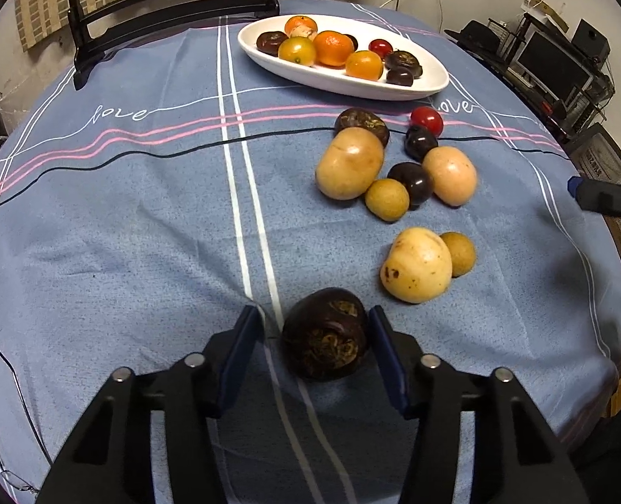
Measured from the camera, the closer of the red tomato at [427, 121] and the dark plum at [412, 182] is the dark plum.
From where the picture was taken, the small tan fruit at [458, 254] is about 13.0 cm away.
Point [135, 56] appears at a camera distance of 23.8 cm.
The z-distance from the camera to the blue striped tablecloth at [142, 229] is 13.0 cm.
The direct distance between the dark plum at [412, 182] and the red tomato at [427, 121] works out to 8.5 cm.
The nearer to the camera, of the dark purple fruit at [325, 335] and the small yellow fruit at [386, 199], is the dark purple fruit.
